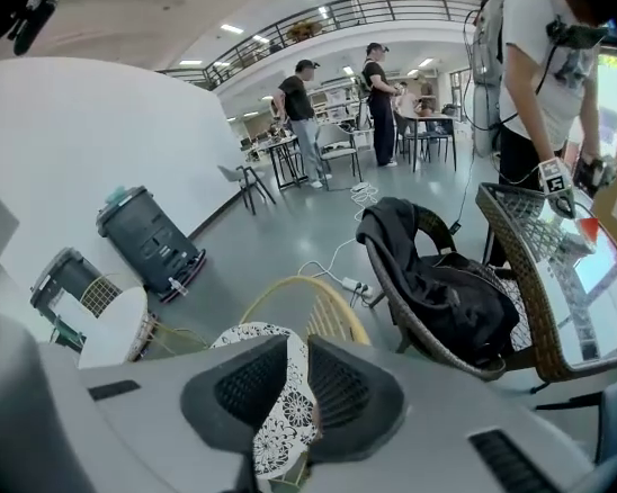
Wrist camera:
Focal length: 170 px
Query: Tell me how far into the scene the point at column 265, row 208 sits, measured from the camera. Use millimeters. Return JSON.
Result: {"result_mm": 2430}
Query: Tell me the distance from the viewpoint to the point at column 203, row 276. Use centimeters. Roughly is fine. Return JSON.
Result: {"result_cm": 160}
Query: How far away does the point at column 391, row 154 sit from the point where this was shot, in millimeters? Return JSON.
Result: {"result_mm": 2430}
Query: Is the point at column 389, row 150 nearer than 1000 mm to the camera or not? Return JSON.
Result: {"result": false}
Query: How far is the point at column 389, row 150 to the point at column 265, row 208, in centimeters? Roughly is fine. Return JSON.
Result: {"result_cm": 215}
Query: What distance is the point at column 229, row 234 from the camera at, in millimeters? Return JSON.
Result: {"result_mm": 2149}
